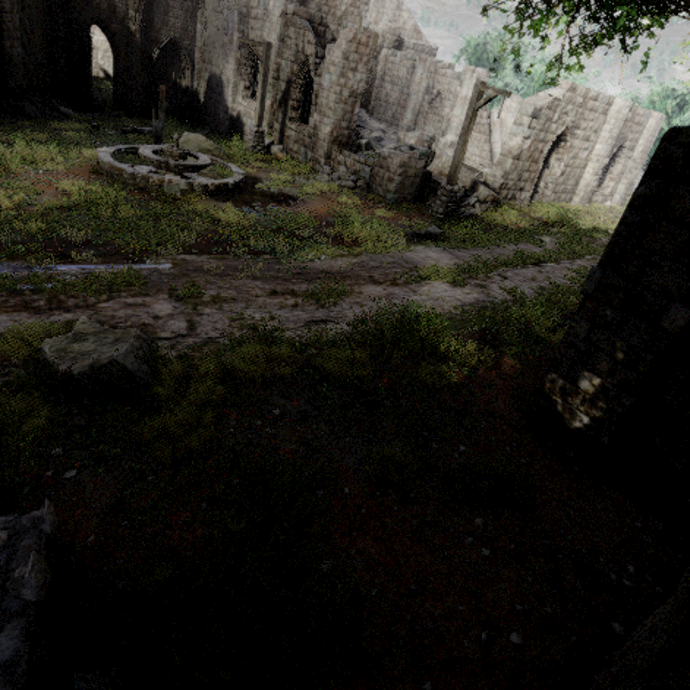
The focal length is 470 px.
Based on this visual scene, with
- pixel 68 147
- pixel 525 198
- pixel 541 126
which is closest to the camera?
pixel 68 147

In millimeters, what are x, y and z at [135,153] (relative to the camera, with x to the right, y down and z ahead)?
(-6717, -6306, 15426)

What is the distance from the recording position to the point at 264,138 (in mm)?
21566

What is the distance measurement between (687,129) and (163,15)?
3082 centimetres

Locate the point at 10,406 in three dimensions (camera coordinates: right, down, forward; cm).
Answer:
(-356, 62, 549)

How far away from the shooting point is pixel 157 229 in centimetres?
1118

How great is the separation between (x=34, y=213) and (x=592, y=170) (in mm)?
25533

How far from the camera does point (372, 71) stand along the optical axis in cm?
3572

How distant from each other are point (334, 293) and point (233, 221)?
13.3ft

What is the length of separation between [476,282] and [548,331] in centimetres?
267

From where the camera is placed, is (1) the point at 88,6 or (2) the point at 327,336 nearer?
(2) the point at 327,336

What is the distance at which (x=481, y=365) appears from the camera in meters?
8.42

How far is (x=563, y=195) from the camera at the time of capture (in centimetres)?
2448

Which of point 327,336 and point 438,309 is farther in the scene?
point 438,309

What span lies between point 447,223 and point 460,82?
65.7ft

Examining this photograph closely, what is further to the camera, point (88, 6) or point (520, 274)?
point (88, 6)

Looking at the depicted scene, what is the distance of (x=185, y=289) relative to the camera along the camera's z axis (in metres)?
8.94

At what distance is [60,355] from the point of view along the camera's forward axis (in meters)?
6.68

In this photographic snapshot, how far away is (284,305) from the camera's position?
30.1 feet

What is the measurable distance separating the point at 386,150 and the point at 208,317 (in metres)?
11.7

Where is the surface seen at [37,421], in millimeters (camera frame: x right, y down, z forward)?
(-3447, 822, 5765)

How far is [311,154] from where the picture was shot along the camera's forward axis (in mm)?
20830

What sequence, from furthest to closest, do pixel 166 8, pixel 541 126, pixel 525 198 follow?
pixel 166 8 > pixel 525 198 > pixel 541 126
